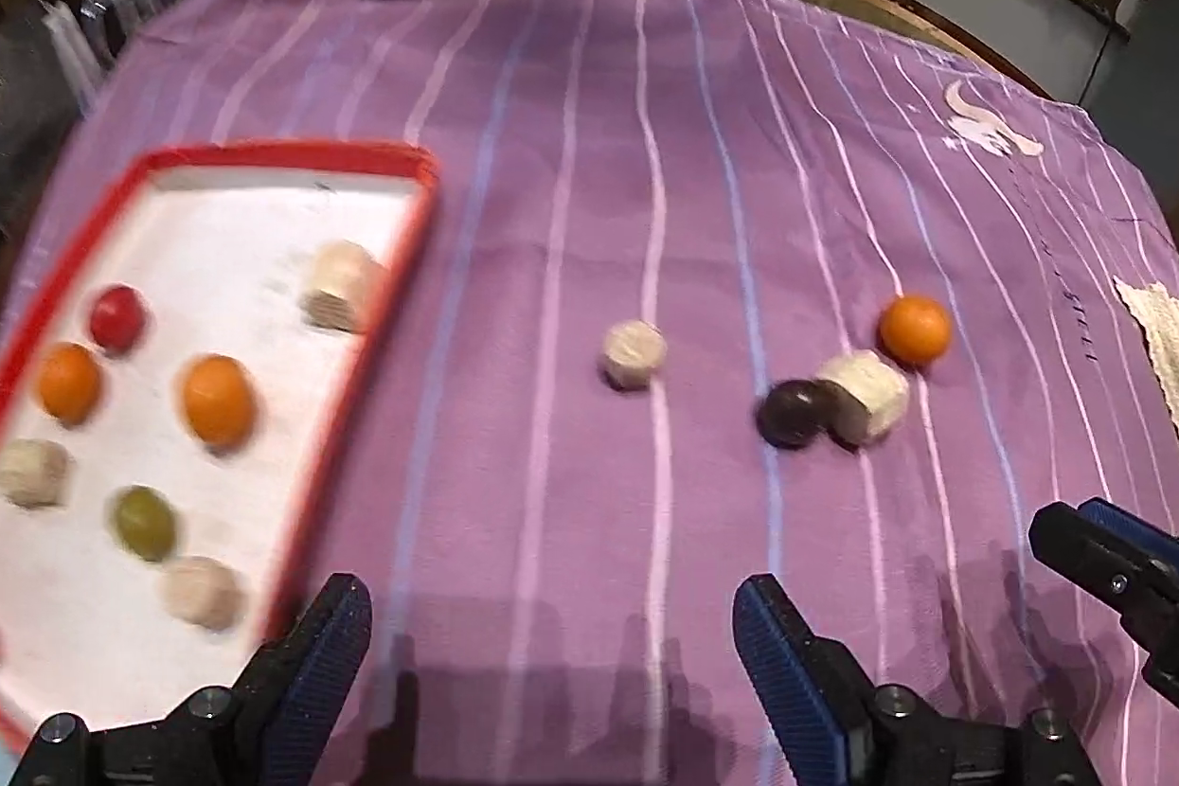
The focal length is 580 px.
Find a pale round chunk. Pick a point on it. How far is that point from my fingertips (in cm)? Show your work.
Where the fingertips would meet: at (551, 577), depth ≈ 13.1 cm
Pale round chunk: at (633, 355), depth ≈ 21.0 cm
Ahead = object depth - fingertip depth = 21.0 - 13.1 = 7.9 cm
Right of the fingertips ≈ 2.9 cm
Down from the fingertips ≈ -6.1 cm
Straight-line distance = sqrt(ahead^2 + right^2 + down^2) = sqrt(7.9^2 + 2.9^2 + (-6.1)^2) = 10.4 cm
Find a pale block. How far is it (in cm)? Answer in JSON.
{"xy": [866, 396], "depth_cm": 19.3}
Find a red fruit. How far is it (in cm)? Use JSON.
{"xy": [116, 317], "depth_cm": 21.0}
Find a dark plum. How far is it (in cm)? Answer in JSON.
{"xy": [789, 412], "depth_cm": 20.1}
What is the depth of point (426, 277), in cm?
24.4
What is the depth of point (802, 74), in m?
0.35
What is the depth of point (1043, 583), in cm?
18.4
